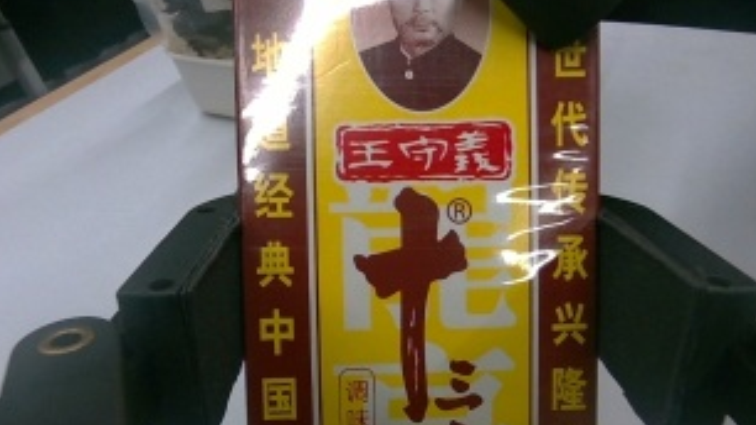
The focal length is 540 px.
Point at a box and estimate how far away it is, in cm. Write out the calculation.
Location: (416, 124)
Endpoints: (245, 256), (594, 256)
Apparent size = 594 - 245 = 349 px
Physical size: about 5.3 cm
Distance from the camera = focal length * physical size / apparent size = 540 * 5.3 / 349 = 8.2 cm
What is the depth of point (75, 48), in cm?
181.1
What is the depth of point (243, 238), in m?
0.081
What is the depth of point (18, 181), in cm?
35.7
